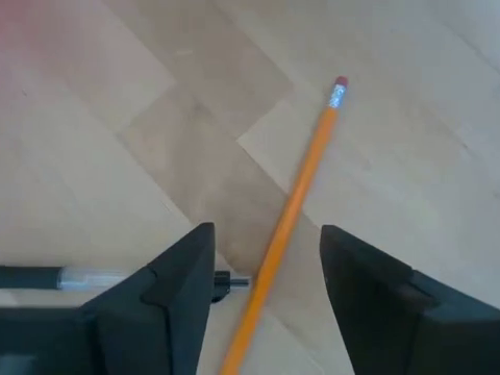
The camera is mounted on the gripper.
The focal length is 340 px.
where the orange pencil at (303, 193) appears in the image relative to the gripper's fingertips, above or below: above
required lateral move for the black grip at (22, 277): left
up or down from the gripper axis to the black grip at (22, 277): down
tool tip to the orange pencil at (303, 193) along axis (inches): 2.7
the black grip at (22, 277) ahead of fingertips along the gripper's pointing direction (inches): 1.7
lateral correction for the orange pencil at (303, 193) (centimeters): 2.5 to the right
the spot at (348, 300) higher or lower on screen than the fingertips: lower
